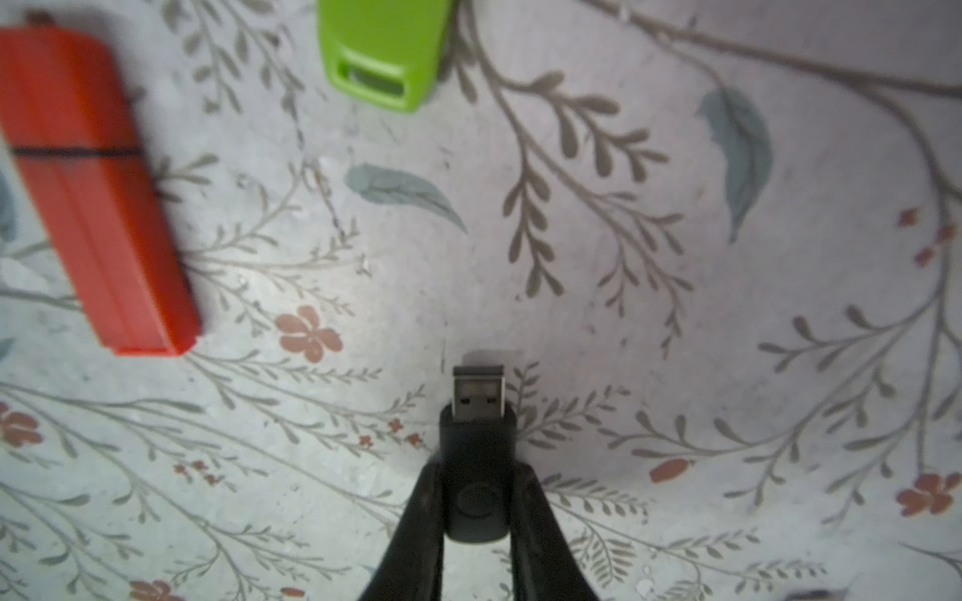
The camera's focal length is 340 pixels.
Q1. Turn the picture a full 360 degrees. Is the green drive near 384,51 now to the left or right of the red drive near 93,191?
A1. right

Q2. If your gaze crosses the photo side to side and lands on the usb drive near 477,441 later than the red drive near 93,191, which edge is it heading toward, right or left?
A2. right

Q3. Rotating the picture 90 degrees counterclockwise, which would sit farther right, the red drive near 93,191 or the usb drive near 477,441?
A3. the usb drive

